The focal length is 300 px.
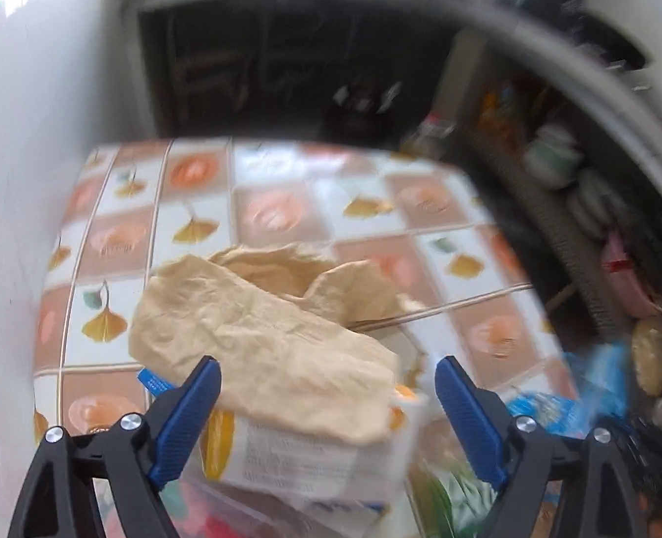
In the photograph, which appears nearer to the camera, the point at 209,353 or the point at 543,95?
the point at 209,353

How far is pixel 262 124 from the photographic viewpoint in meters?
1.219

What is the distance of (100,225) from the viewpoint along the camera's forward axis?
0.957ft

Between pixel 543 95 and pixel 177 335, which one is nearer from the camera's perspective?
pixel 177 335

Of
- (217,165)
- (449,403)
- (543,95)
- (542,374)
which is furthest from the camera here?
(543,95)

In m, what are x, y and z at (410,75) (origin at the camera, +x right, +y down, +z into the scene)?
(0.362, -0.878, 1.135)

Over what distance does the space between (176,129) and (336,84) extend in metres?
0.730

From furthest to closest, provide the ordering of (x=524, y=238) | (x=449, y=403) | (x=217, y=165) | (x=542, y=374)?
(x=524, y=238) > (x=217, y=165) > (x=542, y=374) > (x=449, y=403)

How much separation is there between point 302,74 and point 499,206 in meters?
0.974

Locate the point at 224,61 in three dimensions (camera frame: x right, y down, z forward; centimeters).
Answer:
(-44.0, -88.6, 100.3)

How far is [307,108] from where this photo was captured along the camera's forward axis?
121.6 centimetres

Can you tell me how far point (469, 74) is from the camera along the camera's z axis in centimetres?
71.4

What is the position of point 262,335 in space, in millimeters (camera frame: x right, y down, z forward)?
(-37, 36, 159)

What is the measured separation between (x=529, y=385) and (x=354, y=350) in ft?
0.753

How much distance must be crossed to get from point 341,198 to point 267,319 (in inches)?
9.01

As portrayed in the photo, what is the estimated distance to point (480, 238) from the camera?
1.188ft

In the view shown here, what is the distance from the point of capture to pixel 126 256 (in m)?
0.275

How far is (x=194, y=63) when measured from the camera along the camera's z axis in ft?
3.208

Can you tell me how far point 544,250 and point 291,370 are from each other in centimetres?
121.4

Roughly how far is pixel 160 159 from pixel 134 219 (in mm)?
119

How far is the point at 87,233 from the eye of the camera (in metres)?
0.282

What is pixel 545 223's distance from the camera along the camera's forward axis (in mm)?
654
